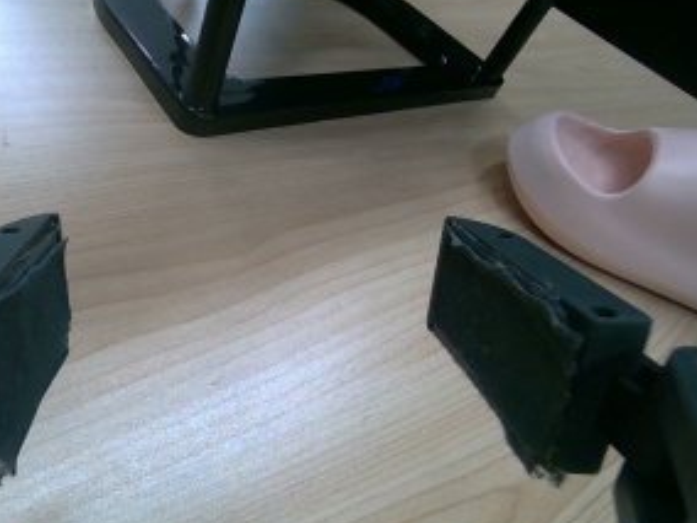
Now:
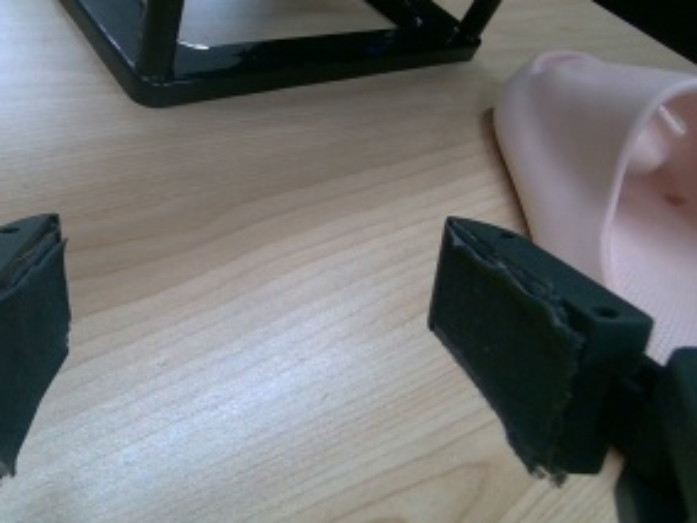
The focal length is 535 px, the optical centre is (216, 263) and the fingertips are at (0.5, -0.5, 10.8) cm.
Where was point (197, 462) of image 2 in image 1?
[238, 476]
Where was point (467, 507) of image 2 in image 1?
out of view
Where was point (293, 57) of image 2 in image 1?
[328, 91]
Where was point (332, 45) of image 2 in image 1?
[364, 81]
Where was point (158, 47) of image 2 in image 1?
[206, 77]
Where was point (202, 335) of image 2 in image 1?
[250, 355]
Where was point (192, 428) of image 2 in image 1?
[235, 443]
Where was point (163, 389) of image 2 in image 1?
[216, 405]
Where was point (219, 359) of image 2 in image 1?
[267, 379]
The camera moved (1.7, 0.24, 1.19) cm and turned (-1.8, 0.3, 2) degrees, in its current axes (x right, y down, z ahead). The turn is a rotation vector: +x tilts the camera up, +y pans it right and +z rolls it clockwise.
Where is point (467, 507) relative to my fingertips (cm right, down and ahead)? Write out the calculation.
Same point in image 1: out of view, so can't triangulate
Estimated depth ≈ 16.4 cm
Right of the camera ≈ 7.8 cm
Down from the camera ≈ 7.6 cm
From the fingertips = (right, down, depth) − fingertips = (7.8, 7.6, 16.4) − (0.5, -0.5, 10.8) = (7.3, 8.1, 5.6) cm
Would closing now pinch that exact spot? no
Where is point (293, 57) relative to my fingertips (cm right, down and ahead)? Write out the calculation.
Same point in image 1: (328, 91)
Lens distortion: small
With the camera's turn undone = (328, 91) rotated by (1.8, -0.3, -2) degrees = (320, 69)
Shift in x = 320 − 293 = 27 px
Pixels from centre = 320 − 216 = 104 px
Depth = (focal length × move right − pixels from centre × move ahead) ÷ shift = (535 × 1.7 − 104 × 1.19) ÷ 27 = (909.5 − 123.76) ÷ 27 = 785.74 ÷ 27 = 29.1 cm
Right of the camera = (x − centre x) × depth ÷ focal length = (293 − 216) × 29.1 ÷ 535 = 4.2 cm
Down from the camera = (y − centre y) × depth ÷ focal length = (57 − 263) × 29.1 ÷ 535 = -11.2 cm
From the fingertips = (right, down, depth) − fingertips = (4.2, -11.2, 29.1) − (0.5, -0.5, 10.8) = (3.7, -10.7, 18.3) cm
Would closing now pinch that exact spot? no
